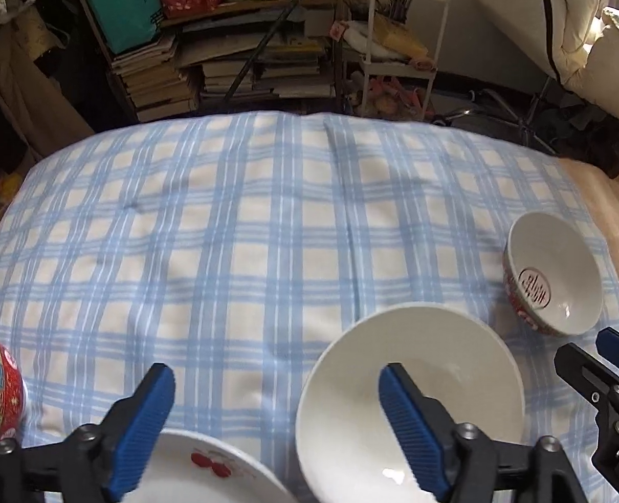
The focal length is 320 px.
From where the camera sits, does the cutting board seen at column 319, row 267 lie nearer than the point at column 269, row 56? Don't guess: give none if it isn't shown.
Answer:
none
